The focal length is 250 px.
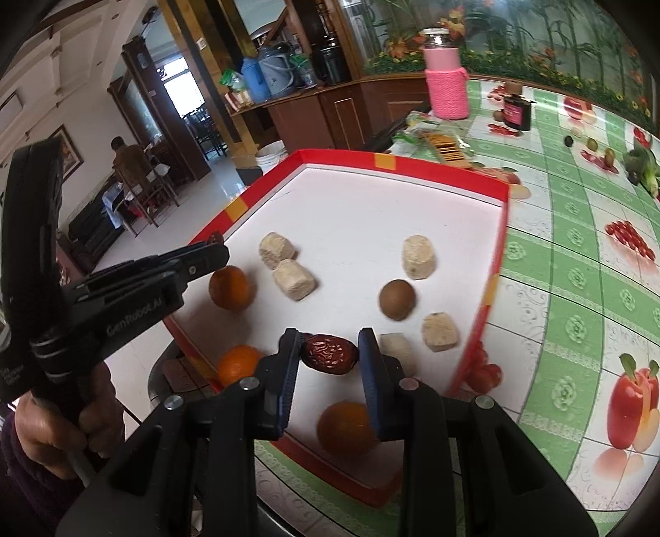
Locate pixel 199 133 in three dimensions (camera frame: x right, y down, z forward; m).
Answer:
(-2.081, -2.251, 3.300)

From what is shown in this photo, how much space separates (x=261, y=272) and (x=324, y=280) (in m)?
0.061

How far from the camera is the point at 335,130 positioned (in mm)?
1309

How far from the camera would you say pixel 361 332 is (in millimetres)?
117

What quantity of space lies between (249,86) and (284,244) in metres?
1.690

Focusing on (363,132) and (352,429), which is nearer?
(352,429)

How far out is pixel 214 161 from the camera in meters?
3.456

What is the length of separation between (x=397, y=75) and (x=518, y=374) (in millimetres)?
1360

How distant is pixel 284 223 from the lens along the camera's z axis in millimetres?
257

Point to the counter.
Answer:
[578,256]

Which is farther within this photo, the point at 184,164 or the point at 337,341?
the point at 184,164

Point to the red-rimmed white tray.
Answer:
(432, 168)

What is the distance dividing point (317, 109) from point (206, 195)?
6.131 ft

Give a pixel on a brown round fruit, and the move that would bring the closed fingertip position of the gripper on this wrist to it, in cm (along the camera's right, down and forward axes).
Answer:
(397, 298), offset (4.1, -2.1, 1.9)

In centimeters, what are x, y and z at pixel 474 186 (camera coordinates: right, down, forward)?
(14.2, -8.2, 20.5)

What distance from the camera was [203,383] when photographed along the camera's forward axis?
0.166 meters

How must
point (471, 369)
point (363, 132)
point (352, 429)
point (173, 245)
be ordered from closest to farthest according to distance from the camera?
point (352, 429) < point (471, 369) < point (363, 132) < point (173, 245)

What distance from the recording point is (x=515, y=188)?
214mm

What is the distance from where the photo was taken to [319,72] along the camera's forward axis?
109.6 cm

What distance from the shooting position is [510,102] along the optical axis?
0.278 meters
